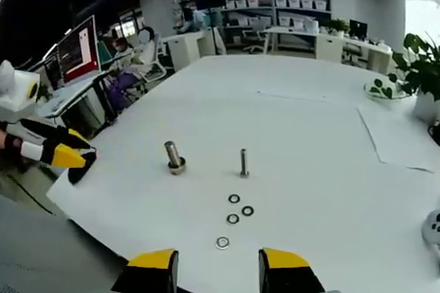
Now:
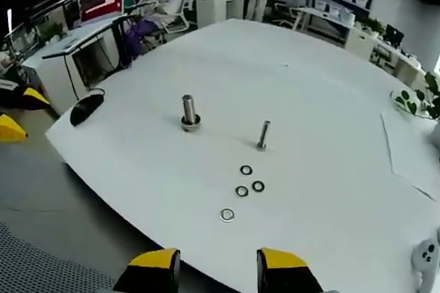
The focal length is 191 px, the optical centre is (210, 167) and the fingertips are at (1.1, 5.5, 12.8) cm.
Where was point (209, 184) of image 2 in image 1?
[201, 218]
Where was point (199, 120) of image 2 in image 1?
[184, 162]
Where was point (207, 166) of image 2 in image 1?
[197, 202]
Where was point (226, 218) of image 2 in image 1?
[222, 245]
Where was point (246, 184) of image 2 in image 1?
[236, 211]
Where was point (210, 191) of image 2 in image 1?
[203, 225]
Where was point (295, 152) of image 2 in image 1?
[278, 172]
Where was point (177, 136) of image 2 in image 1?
[166, 180]
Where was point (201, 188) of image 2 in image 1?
[195, 223]
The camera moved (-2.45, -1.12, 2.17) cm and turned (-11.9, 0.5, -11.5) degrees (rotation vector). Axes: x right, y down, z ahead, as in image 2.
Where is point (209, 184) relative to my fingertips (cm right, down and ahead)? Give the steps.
Same point in image 1: (201, 218)
Lens distortion: too large to triangulate
Depth: about 28.3 cm
Right of the camera = (x - centre x) * depth / focal length = (209 - 210) * 28.3 / 191 = -0.1 cm
Down from the camera = (y - centre y) * depth / focal length = (184 - 167) * 28.3 / 191 = 2.5 cm
Offset = (right, down, depth) - fingertips = (-0.1, 2.5, 28.3) - (1.1, 5.5, 12.8) = (-1.2, -3.0, 15.5) cm
Between the fingers? no
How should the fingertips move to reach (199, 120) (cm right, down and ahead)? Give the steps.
Same point in image 1: (184, 162)
Lens distortion: small
Corrected for the turn = (184, 162) rotated by (11.9, -0.5, 11.5) degrees = (187, 116)
Disparity in x = 187 - 199 = -12 px
Pixels from centre = 187 - 210 = -23 px
Depth = (focal length * move right - pixels from centre * move ahead) / disparity = (191 * (-2.45) - (-23) * 2.17) / (-12) = (-467.95 - (-49.91)) / (-12) = -418.04 / (-12) = 34.8 cm
Right of the camera: about -2.1 cm
Down from the camera: about -8.7 cm
Offset = (right, down, depth) - fingertips = (-2.1, -8.7, 34.8) - (1.1, 5.5, 12.8) = (-3.2, -14.2, 22.0) cm
Between the fingers? no
